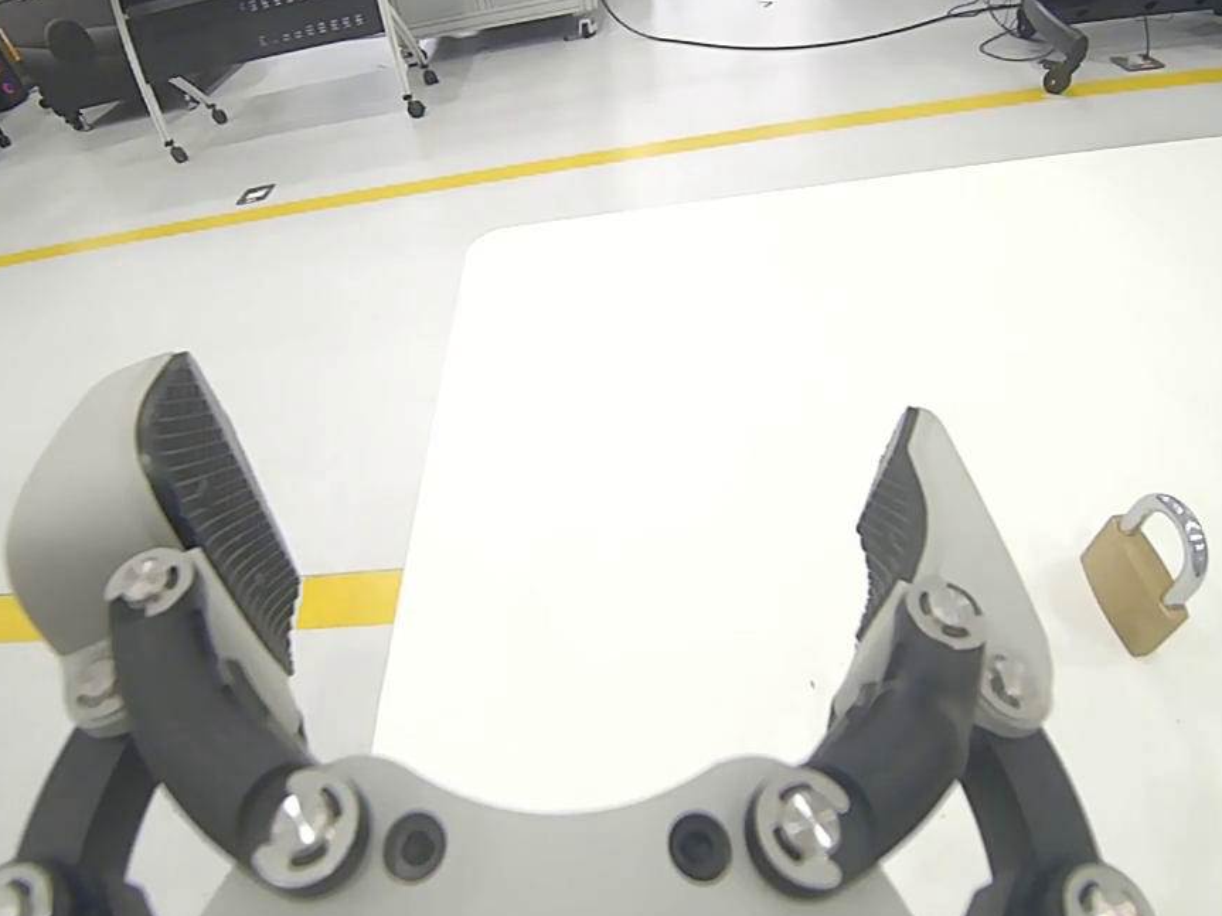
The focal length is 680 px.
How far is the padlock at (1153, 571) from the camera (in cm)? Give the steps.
Physical size ≈ 4.3 cm
Edges: (1118, 516), (1185, 621)
Size in the image = √((1185 - 1118)² + (621 - 516)²) = 125 px
Distance from the camera = focal length × physical size / size in the image = 680 × 4.3 / 125 = 23.4 cm
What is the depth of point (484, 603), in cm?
31.7
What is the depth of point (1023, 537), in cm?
29.5
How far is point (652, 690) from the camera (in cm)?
27.8
